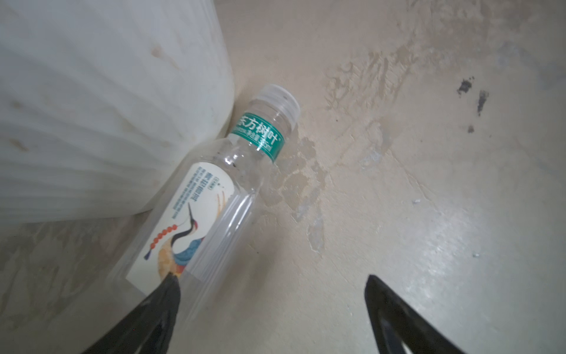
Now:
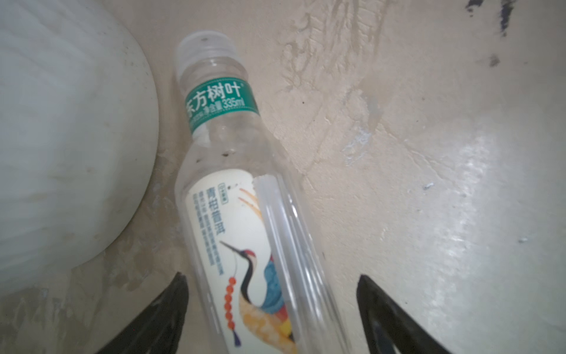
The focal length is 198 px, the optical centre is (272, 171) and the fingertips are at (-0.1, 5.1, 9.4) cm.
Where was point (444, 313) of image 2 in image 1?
[414, 298]
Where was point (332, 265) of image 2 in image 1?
[335, 244]
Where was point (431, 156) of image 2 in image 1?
[421, 181]
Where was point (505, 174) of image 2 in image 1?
[469, 205]
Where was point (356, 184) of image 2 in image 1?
[365, 188]
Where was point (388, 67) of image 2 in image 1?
[401, 114]
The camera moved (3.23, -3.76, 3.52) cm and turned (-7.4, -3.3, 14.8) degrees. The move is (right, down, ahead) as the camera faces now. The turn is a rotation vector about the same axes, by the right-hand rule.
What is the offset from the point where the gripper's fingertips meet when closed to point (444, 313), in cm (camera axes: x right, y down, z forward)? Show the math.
In image 1: (414, 298)
Lens distortion: small
Corrected for the turn = (414, 298) rotated by (7.4, 3.3, -14.8) degrees = (447, 230)
Disparity in y = 230 − 313 = -83 px
Pixels from centre = 230 − 171 = 59 px
Depth = (focal length × move down − pixels from centre × move ahead) / disparity = (198 × (-3.76) − 59 × 3.52) / (-83) = (-744.48 − 207.68) / (-83) = -952.16 / (-83) = 11.5 cm
Right of the camera ≈ 10.0 cm
Down from the camera ≈ 7.7 cm
Offset = (right, down, depth) − fingertips = (10.0, 7.7, 11.5) − (-0.1, 5.1, 9.4) = (10.1, 2.6, 2.1) cm
Between the fingers? no
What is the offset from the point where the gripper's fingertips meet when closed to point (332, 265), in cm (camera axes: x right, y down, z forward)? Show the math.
In image 1: (335, 244)
Lens distortion: small
Corrected for the turn = (335, 244) rotated by (7.4, 3.3, -14.8) degrees = (359, 198)
Disparity in y = 198 − 265 = -67 px
Pixels from centre = 198 − 171 = 27 px
Depth = (focal length × move down − pixels from centre × move ahead) / disparity = (198 × (-3.76) − 27 × 3.52) / (-67) = (-744.48 − 95.04) / (-67) = -839.52 / (-67) = 12.5 cm
Right of the camera ≈ 3.8 cm
Down from the camera ≈ 5.6 cm
Offset = (right, down, depth) − fingertips = (3.8, 5.6, 12.5) − (-0.1, 5.1, 9.4) = (3.9, 0.5, 3.1) cm
Between the fingers? no
